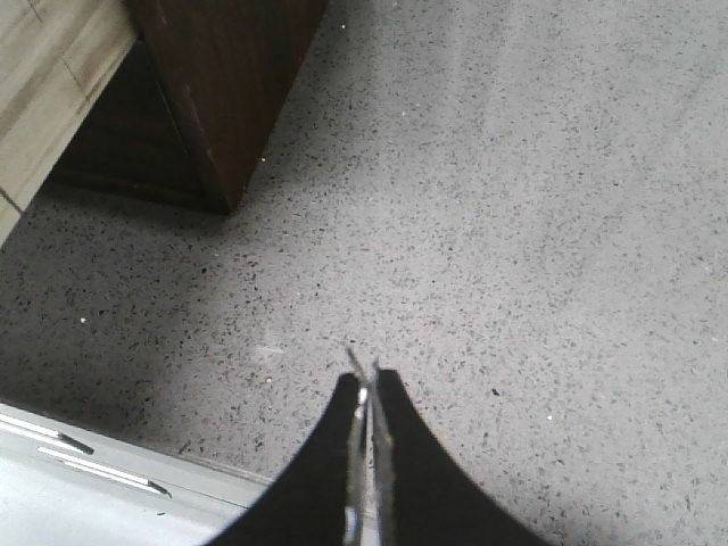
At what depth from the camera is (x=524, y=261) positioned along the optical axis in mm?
302

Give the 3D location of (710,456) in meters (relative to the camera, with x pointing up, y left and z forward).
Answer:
(-0.087, -0.152, 0.249)

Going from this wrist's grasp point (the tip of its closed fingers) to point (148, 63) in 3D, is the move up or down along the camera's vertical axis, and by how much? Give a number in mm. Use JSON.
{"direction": "up", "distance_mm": 113}

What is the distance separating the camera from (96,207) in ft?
1.054

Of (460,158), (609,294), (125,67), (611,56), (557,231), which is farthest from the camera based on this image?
(611,56)

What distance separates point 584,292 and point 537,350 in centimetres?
4.3

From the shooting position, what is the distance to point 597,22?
1.338 ft

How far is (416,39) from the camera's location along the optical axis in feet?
1.312

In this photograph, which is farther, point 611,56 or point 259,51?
point 611,56

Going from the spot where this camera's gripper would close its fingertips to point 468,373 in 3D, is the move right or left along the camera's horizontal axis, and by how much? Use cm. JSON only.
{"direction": "right", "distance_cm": 4.8}

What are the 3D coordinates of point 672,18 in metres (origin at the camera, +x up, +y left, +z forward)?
(0.177, -0.222, 0.410)

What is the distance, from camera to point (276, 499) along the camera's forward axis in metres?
0.072

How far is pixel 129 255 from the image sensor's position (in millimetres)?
305

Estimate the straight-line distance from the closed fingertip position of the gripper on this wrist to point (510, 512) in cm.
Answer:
15.4

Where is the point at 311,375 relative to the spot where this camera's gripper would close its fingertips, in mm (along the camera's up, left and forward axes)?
(-24, 28, 152)

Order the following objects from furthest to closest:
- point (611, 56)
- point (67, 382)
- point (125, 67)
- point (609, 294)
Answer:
1. point (611, 56)
2. point (609, 294)
3. point (67, 382)
4. point (125, 67)

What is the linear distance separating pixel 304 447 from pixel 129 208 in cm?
27.3

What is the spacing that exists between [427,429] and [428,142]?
278 mm

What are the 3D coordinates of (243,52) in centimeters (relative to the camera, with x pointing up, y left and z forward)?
(10.6, 6.3, 28.5)

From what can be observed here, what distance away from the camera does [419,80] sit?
1.239 feet

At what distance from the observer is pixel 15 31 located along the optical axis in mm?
165

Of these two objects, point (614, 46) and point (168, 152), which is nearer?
point (168, 152)

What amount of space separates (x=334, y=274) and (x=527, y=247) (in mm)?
107

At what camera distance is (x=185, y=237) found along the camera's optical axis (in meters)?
0.311

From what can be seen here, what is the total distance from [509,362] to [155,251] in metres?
0.196

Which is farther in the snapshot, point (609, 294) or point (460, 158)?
point (460, 158)

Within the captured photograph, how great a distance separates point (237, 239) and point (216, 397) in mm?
89
